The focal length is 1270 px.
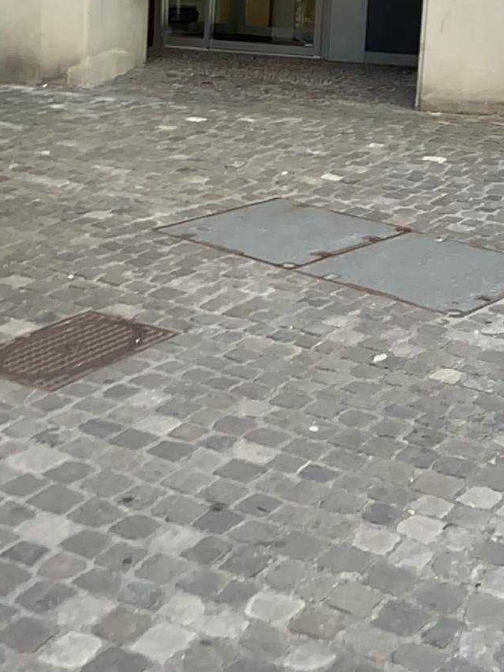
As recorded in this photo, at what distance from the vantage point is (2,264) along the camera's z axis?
439cm

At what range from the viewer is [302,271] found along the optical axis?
435 cm

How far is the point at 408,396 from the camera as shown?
3334mm

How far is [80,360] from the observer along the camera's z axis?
3.56 metres

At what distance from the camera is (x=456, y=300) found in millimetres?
4057

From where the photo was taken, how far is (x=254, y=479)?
289cm

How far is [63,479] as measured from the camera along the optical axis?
2904 millimetres

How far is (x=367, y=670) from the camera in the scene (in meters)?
2.24
